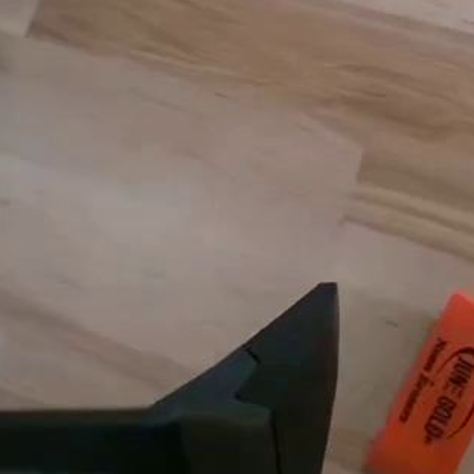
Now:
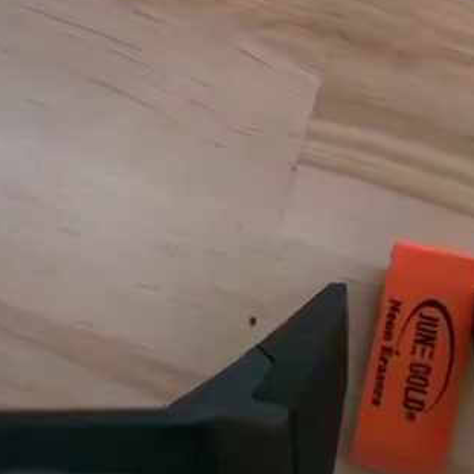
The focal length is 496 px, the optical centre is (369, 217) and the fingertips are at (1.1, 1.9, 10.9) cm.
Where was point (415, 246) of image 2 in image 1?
[457, 297]
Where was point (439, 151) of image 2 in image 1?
[464, 211]
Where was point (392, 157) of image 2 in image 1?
[424, 216]
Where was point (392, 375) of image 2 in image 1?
[422, 401]
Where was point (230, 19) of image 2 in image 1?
[288, 98]
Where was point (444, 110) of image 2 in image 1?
[468, 176]
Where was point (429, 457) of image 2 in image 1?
out of view
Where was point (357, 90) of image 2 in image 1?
[394, 159]
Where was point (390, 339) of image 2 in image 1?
[429, 370]
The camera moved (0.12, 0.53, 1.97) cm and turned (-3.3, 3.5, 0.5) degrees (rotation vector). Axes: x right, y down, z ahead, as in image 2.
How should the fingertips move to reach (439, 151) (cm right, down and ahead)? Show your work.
Same point in image 1: (464, 211)
Lens distortion: small
With the camera's turn undone = (464, 211) rotated by (3.3, -3.5, -0.5) degrees = (433, 182)
Disparity in y = 182 - 151 = 31 px
Pixels from centre = 182 - 217 = -35 px
Depth = (focal length × move down - pixels from centre × move ahead) / disparity = (496 × 0.53 - (-35) × 1.97) / 31 = (262.88 - (-68.95)) / 31 = 331.83 / 31 = 10.7 cm
Right of the camera = (x - centre x) × depth / focal length = (439 - 369) × 10.7 / 496 = 1.5 cm
Down from the camera = (y - centre y) × depth / focal length = (151 - 217) × 10.7 / 496 = -1.4 cm
From the fingertips = (right, down, depth) - fingertips = (1.5, -1.4, 10.7) - (1.1, 1.9, 10.9) = (0.4, -3.3, -0.2) cm
Between the fingers? no
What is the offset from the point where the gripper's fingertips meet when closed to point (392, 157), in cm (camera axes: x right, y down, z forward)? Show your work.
Same point in image 1: (424, 216)
Lens distortion: small
With the camera's turn undone = (424, 216) rotated by (3.3, -3.5, -0.5) degrees = (393, 187)
Disparity in y = 187 - 157 = 30 px
Pixels from centre = 187 - 217 = -30 px
Depth = (focal length × move down - pixels from centre × move ahead) / disparity = (496 × 0.53 - (-30) × 1.97) / 30 = (262.88 - (-59.1)) / 30 = 321.98 / 30 = 10.7 cm
Right of the camera = (x - centre x) × depth / focal length = (392 - 369) × 10.7 / 496 = 0.5 cm
Down from the camera = (y - centre y) × depth / focal length = (157 - 217) × 10.7 / 496 = -1.3 cm
From the fingertips = (right, down, depth) - fingertips = (0.5, -1.3, 10.7) - (1.1, 1.9, 10.9) = (-0.6, -3.2, -0.2) cm
Between the fingers? no
